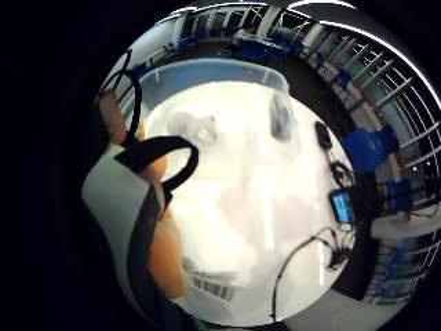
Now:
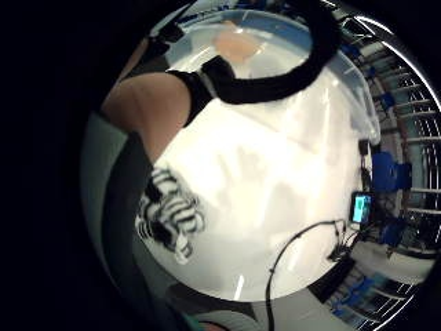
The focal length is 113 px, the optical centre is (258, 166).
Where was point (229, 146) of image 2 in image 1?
[180, 207]
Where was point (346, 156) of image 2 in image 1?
[305, 163]
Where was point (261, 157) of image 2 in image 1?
[205, 208]
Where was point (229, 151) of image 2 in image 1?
[181, 210]
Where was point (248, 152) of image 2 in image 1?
[195, 207]
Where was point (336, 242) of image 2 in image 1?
[331, 250]
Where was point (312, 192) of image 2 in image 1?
[269, 221]
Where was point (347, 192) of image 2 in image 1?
[321, 198]
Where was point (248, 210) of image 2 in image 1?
[212, 252]
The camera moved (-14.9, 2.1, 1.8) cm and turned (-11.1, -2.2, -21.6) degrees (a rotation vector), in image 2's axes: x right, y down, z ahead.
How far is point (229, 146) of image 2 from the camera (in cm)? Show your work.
In image 1: (180, 207)
Lens distortion: too large to triangulate
Depth by eye ~ 23.8 cm
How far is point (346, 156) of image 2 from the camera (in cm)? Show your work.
In image 1: (305, 163)
Lens distortion: too large to triangulate
Depth by eye ~ 33.3 cm
